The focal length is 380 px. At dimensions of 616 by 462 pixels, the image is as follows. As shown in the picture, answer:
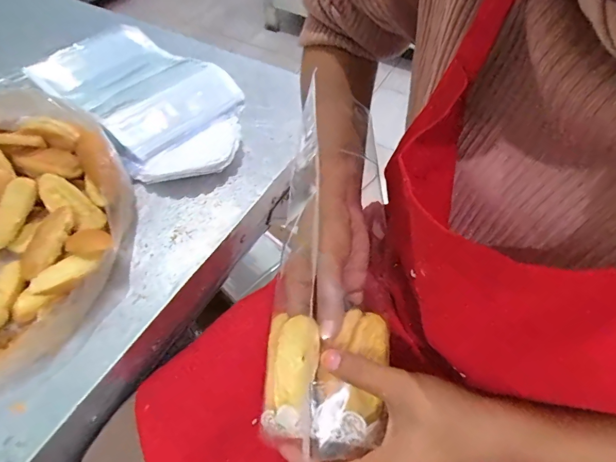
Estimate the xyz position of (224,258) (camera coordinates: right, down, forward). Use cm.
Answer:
(-10.3, 3.3, 46.3)

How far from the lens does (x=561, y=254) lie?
8.44 inches

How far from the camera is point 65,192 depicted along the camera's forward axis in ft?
1.42

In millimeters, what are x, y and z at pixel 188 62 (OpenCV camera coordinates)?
(-199, -281, 627)

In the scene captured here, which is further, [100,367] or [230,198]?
[230,198]

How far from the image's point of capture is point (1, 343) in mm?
367

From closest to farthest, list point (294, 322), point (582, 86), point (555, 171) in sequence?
point (582, 86) → point (555, 171) → point (294, 322)

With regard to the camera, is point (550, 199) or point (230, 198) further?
point (230, 198)

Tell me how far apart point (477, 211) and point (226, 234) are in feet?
0.95

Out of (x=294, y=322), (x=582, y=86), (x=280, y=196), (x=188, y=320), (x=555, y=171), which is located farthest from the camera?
(x=280, y=196)

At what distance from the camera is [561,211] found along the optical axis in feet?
0.70

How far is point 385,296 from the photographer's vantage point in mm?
358

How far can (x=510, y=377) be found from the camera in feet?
0.77

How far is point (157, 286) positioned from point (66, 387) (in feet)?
0.40

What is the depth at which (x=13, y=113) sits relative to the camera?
490 millimetres

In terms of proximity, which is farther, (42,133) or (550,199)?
(42,133)

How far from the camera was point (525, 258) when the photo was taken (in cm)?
23.3

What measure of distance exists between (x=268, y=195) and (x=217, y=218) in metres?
0.08

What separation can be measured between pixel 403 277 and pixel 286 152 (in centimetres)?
26.9

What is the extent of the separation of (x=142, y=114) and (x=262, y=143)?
0.557 feet

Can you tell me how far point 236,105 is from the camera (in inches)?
23.00

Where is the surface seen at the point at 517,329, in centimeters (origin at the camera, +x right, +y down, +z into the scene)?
(11.4, 5.4, 20.5)

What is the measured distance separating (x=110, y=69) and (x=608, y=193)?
0.68 metres
